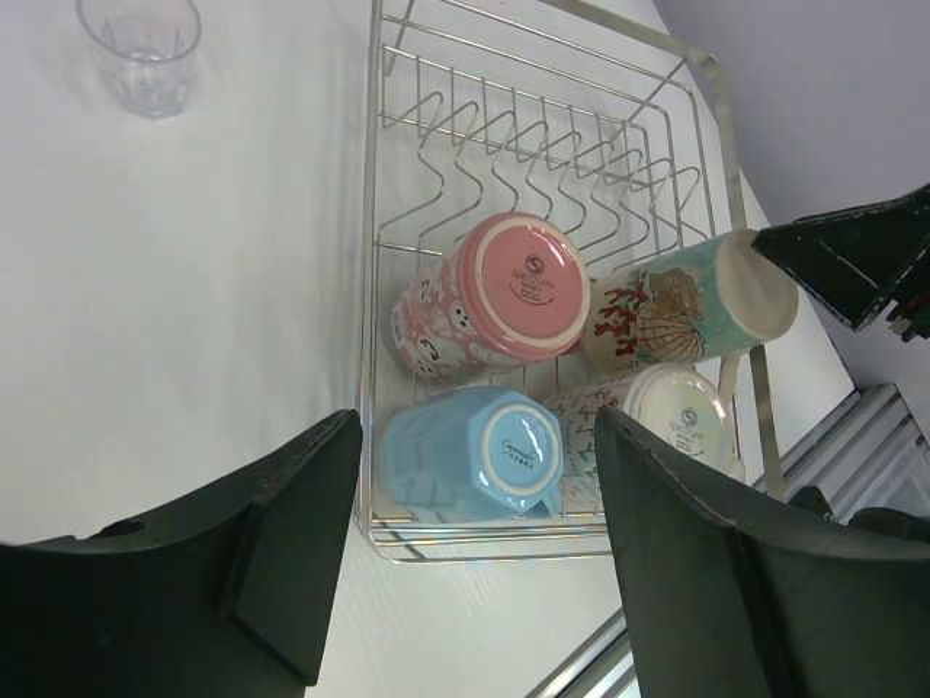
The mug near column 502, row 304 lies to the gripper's right.
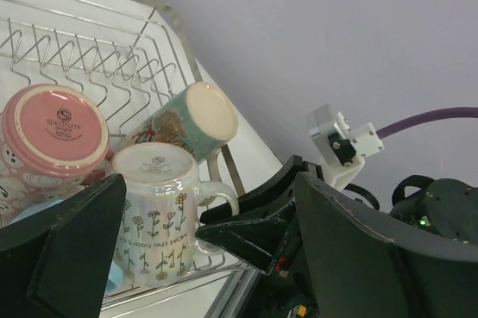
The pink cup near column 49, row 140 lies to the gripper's left.
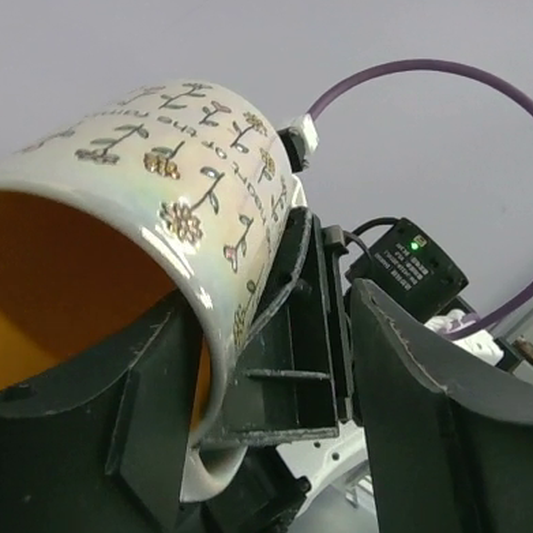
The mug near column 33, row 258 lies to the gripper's left.
